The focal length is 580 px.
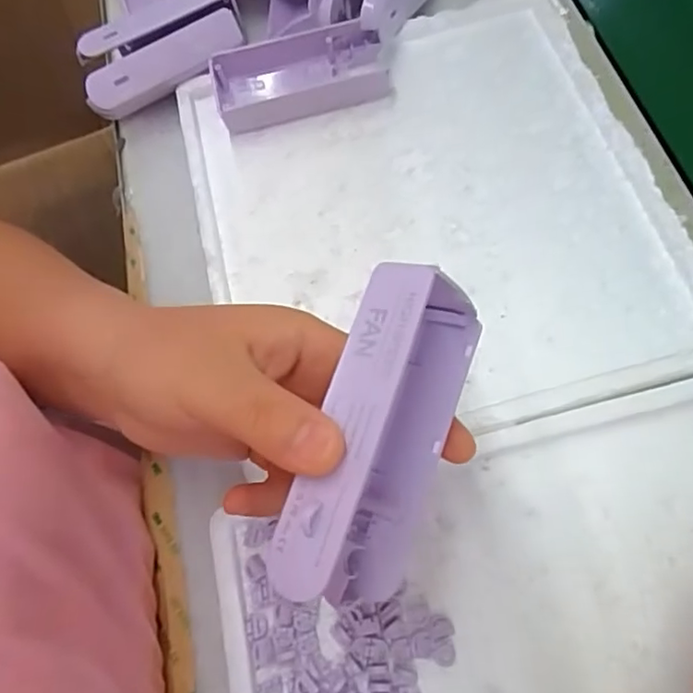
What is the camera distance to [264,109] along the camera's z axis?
0.358 metres

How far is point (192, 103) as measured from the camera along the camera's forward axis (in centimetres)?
38.5

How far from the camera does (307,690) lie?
24.9 cm

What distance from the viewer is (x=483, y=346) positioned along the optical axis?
300 mm

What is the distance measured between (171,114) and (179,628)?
0.322 metres

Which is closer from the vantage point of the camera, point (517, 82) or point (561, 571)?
point (561, 571)

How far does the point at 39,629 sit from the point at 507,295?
0.247 meters

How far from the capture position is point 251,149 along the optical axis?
0.369 meters

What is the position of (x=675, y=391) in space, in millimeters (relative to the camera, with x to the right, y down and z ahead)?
(155, 21, 273)

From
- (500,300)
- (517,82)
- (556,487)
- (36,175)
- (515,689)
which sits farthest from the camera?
(36,175)

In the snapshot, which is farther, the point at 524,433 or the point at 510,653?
the point at 524,433

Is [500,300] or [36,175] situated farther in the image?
[36,175]

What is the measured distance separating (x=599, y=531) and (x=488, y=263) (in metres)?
0.145

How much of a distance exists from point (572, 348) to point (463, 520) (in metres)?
0.101

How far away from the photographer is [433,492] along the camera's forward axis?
10.93 inches

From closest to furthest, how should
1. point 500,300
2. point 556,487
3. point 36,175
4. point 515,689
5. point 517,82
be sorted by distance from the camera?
point 515,689
point 556,487
point 500,300
point 517,82
point 36,175

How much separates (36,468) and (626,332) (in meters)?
0.267

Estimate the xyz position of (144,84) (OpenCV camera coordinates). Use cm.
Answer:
(-13.0, -16.9, 37.4)

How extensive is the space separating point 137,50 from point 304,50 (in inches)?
4.23

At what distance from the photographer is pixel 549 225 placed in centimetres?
32.1

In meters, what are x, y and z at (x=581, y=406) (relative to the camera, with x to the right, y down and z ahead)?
(0.111, 0.028, 0.275)

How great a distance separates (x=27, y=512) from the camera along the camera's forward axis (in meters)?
0.200

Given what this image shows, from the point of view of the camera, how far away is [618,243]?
0.312m
